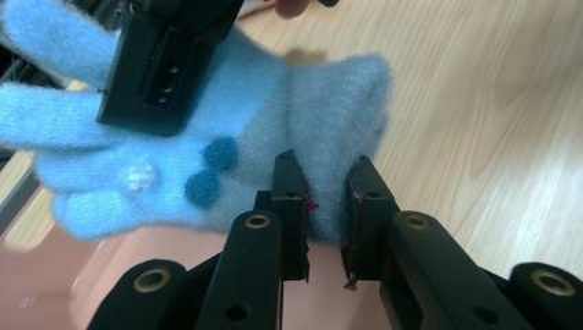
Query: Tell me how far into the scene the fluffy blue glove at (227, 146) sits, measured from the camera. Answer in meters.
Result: 0.116m
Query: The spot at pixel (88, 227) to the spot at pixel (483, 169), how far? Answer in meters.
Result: 0.231m
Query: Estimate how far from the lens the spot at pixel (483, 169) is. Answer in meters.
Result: 0.208m
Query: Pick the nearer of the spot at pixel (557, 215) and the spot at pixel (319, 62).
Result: The spot at pixel (557, 215)
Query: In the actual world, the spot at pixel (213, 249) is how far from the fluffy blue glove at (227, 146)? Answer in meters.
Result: 0.151m
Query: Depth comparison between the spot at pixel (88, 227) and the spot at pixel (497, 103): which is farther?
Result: The spot at pixel (497, 103)
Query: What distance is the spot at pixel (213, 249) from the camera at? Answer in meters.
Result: 0.242m
